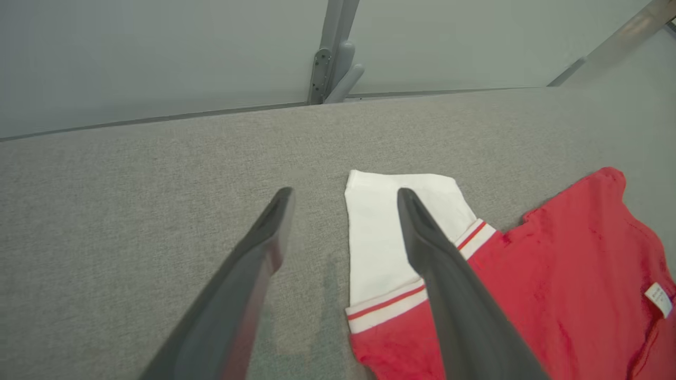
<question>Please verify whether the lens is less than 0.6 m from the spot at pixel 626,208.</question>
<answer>yes</answer>
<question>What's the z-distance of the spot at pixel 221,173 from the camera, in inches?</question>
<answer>9.3 in</answer>
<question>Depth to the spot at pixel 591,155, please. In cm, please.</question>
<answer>41.5 cm</answer>
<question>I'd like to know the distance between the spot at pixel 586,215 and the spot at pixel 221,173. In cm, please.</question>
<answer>44.0 cm</answer>
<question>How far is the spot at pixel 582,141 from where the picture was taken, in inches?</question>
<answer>16.9 in</answer>
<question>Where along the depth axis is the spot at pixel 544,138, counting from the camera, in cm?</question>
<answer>40.1 cm</answer>
